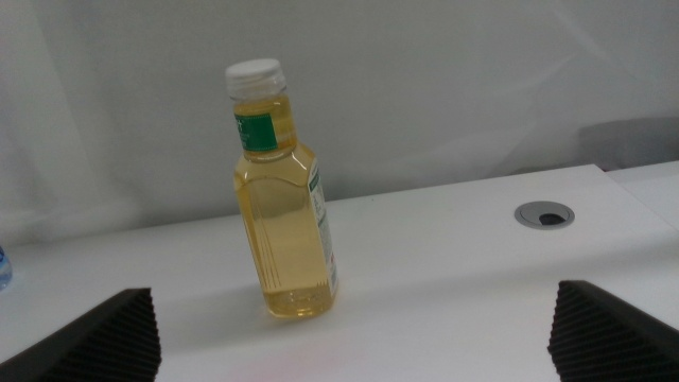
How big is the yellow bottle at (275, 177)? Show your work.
True size ≈ 20.6 cm
Edge pixels: (248, 60), (309, 316)
Apparent size = √((309 - 248)² + (316 - 60)²) = 263 px
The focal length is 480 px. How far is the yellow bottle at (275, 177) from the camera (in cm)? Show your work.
Distance from the camera = focal length × true size / apparent size = 480 × 20.6 / 263 = 37.6 cm
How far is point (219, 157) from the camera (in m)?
0.570
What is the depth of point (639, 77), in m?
0.579
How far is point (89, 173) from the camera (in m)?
0.565
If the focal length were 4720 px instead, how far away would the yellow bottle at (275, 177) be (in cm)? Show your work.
Distance from the camera = focal length × true size / apparent size = 4720 × 20.6 / 263 = 369.7 cm
